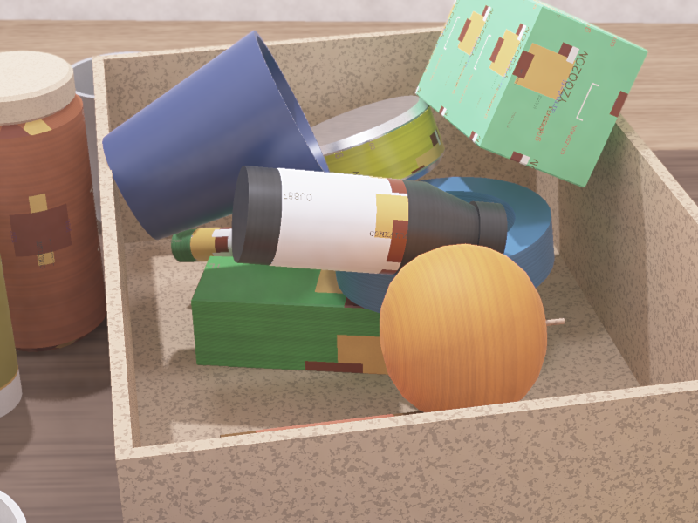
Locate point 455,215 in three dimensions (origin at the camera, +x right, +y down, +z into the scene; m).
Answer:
(0.048, -0.021, 0.676)

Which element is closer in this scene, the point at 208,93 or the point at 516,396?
the point at 516,396

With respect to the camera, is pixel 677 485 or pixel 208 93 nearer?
pixel 677 485

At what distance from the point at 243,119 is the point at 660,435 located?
254 mm

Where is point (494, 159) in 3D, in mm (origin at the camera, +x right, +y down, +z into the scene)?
(88, -62, 902)

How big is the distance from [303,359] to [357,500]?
0.756ft

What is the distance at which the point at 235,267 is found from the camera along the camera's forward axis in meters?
0.777

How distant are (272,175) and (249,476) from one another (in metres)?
0.180

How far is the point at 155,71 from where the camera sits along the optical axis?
838mm

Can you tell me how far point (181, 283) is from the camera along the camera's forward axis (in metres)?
0.843

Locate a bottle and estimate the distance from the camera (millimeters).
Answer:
(352, 220), 659 millimeters

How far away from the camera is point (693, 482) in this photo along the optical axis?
55.6cm

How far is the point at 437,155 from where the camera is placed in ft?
2.603

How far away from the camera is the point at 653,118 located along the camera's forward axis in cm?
283.4

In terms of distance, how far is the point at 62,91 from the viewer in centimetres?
73.4

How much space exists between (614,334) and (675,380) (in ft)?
0.285

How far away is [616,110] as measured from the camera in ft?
2.345

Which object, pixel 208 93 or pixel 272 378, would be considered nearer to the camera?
pixel 208 93

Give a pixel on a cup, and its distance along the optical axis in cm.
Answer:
(209, 140), 69.3 cm
